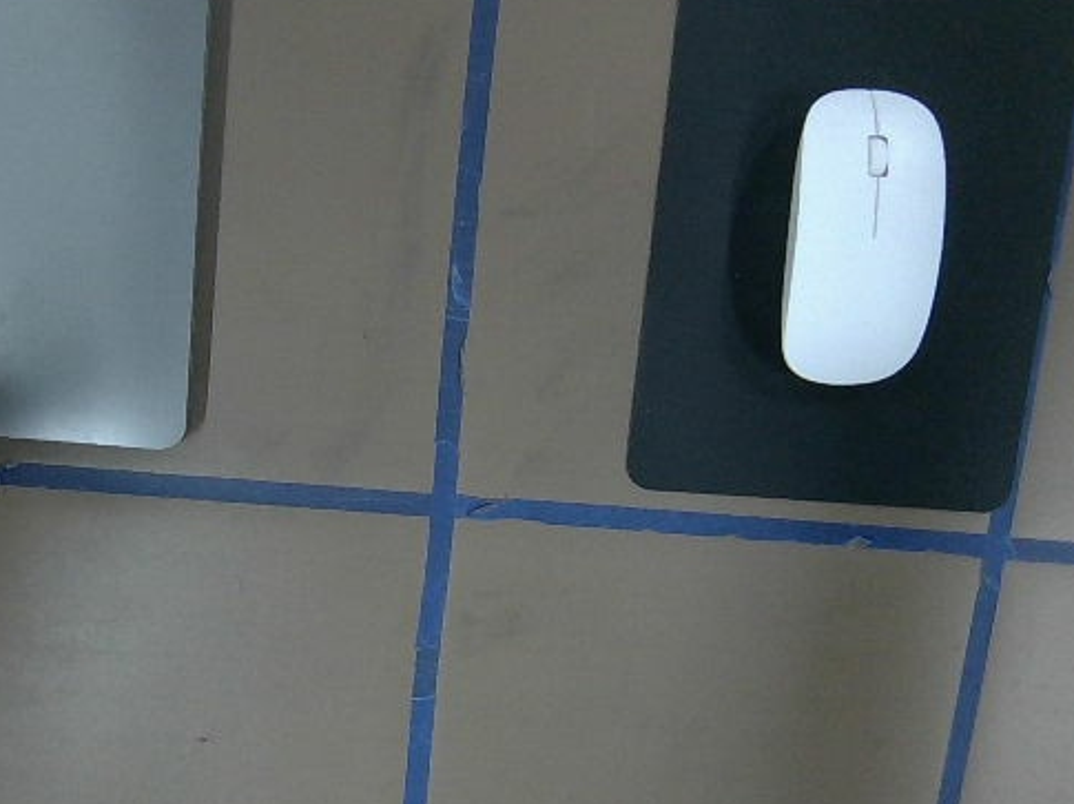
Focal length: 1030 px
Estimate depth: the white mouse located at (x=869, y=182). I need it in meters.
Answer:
The white mouse located at (x=869, y=182) lies at roughly 0.386 meters from the camera.
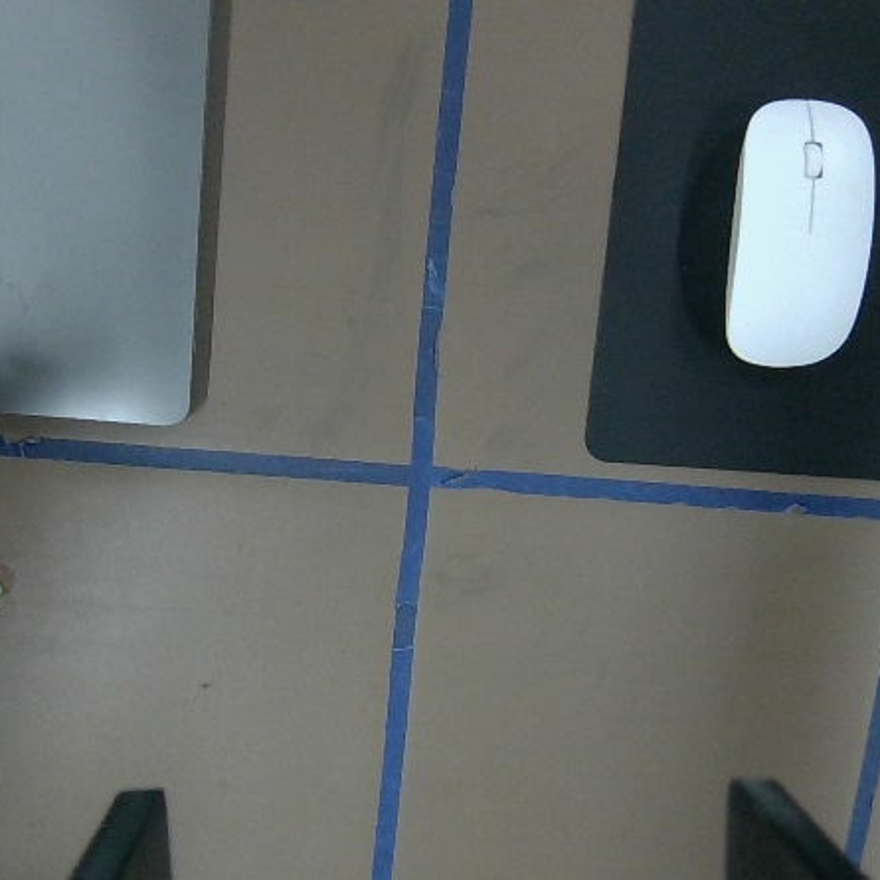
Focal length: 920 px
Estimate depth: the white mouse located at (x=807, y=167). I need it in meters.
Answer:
The white mouse located at (x=807, y=167) lies at roughly 0.382 meters from the camera.
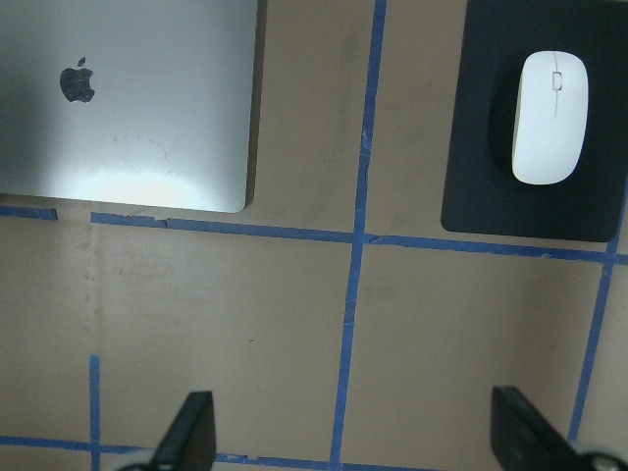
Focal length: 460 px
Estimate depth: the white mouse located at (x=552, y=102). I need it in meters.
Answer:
The white mouse located at (x=552, y=102) lies at roughly 0.379 meters from the camera.
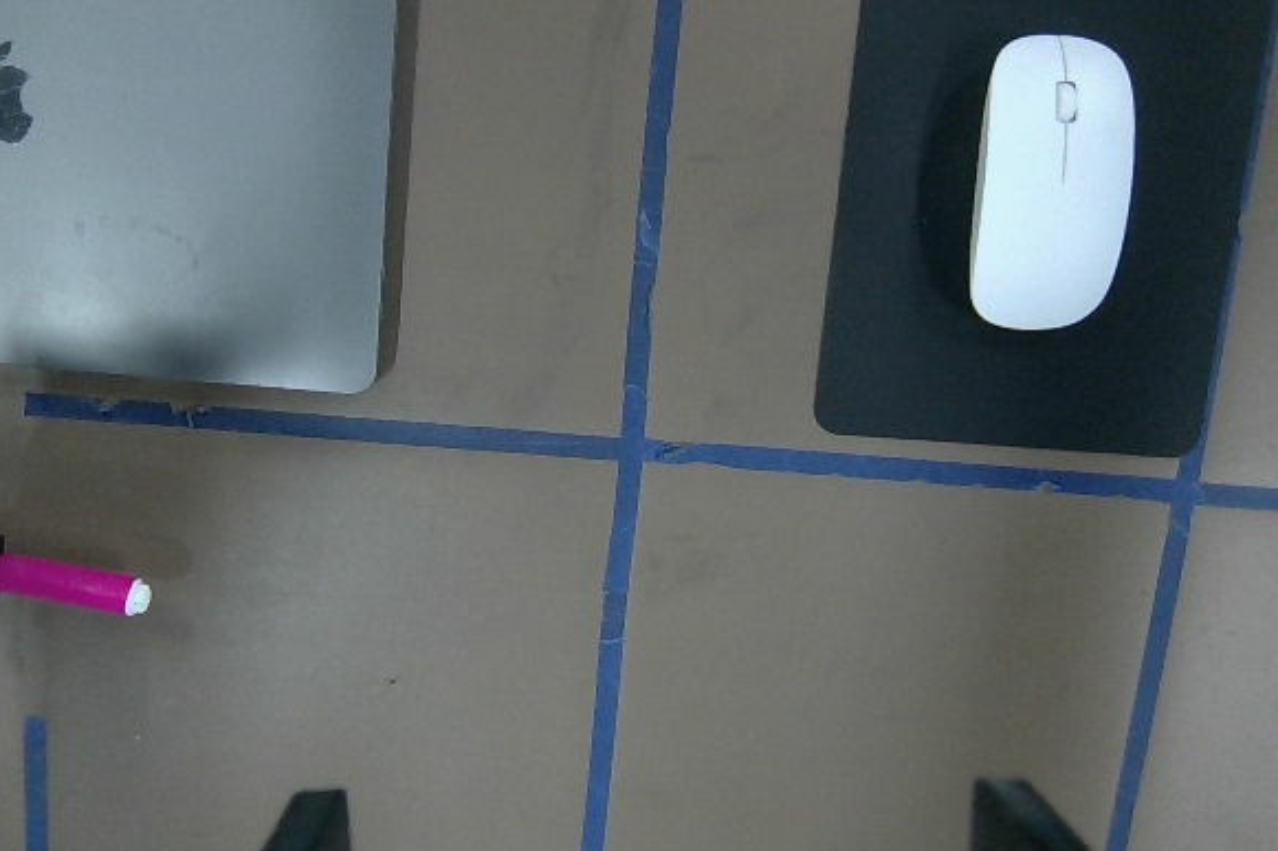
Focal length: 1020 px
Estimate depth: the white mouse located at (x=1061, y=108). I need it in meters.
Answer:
The white mouse located at (x=1061, y=108) lies at roughly 0.384 meters from the camera.
